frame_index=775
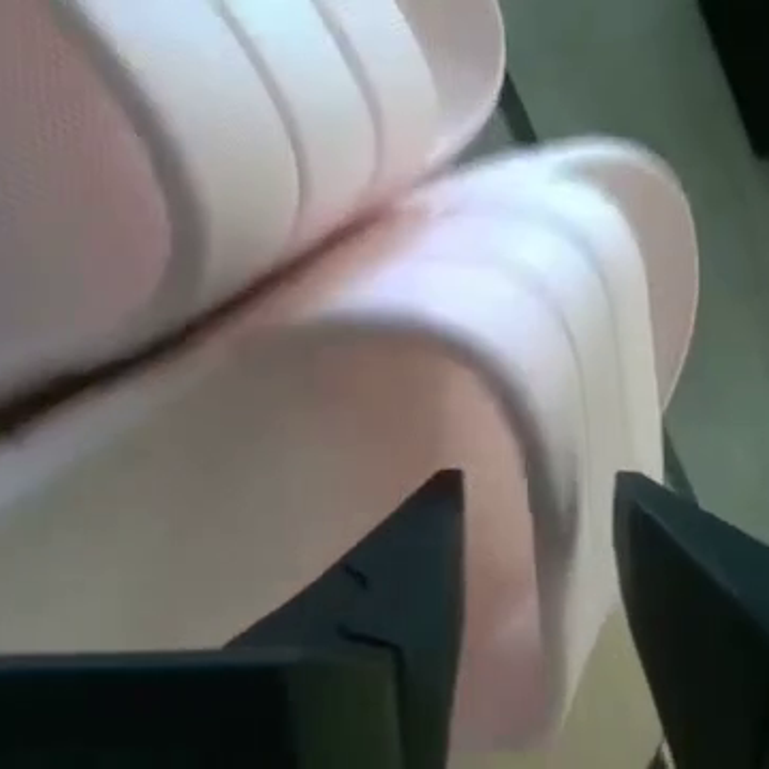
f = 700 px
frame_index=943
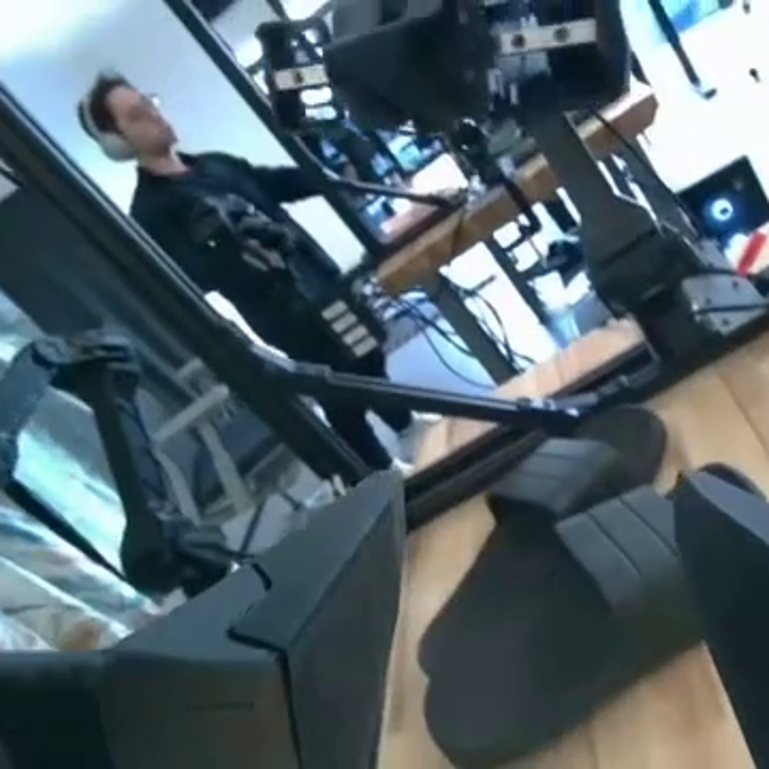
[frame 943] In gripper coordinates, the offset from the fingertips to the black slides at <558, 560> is 1 inch right, 10 inches down and 13 inches forward.
